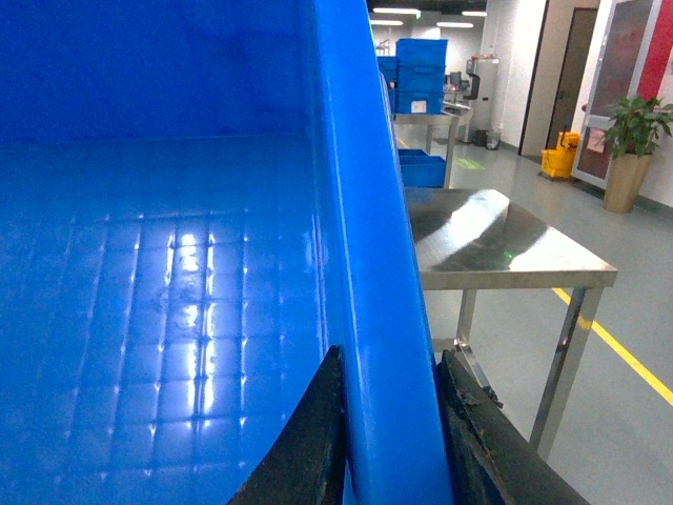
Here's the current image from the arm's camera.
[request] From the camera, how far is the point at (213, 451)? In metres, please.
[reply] around 0.208 metres
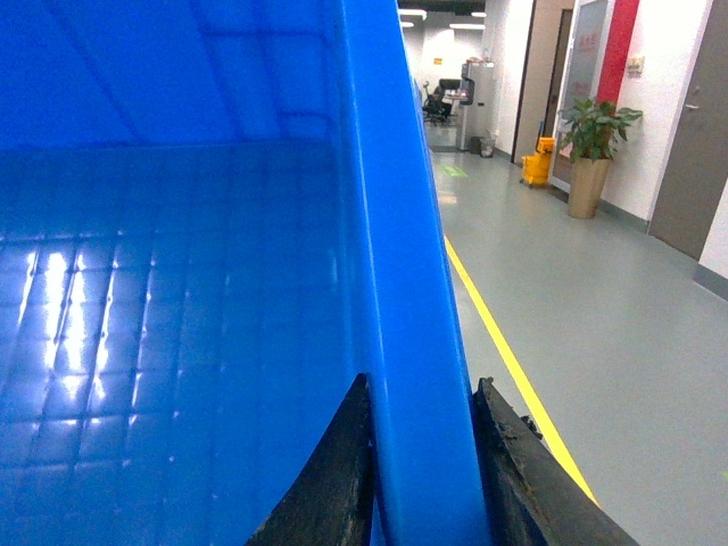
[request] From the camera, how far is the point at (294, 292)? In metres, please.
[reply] around 0.247 metres
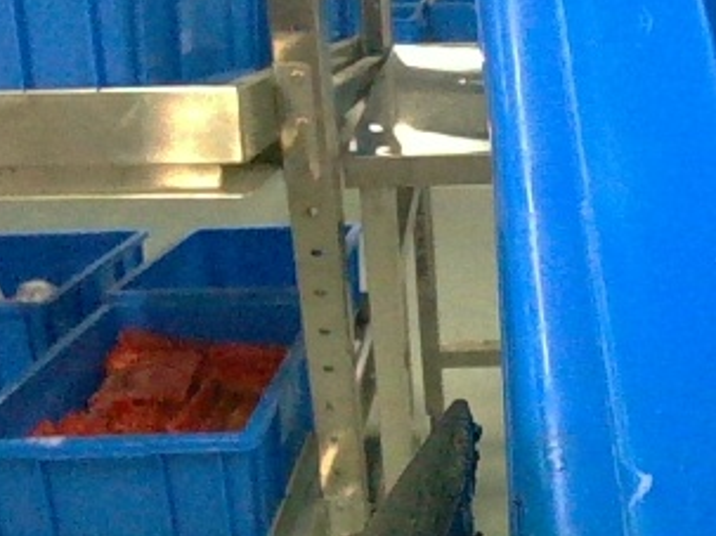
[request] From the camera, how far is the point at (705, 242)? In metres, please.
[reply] around 0.075 metres
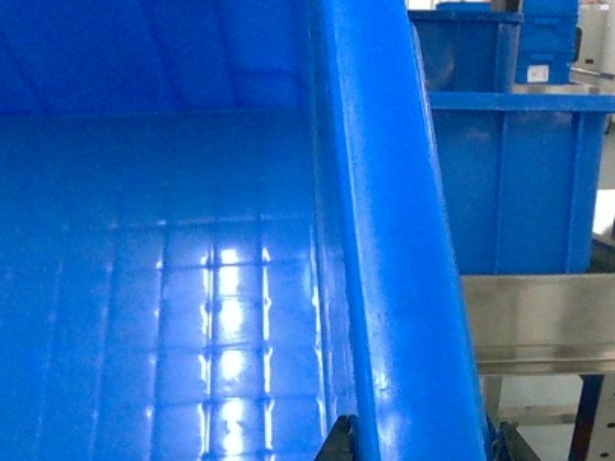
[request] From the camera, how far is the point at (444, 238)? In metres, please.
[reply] around 0.090 metres
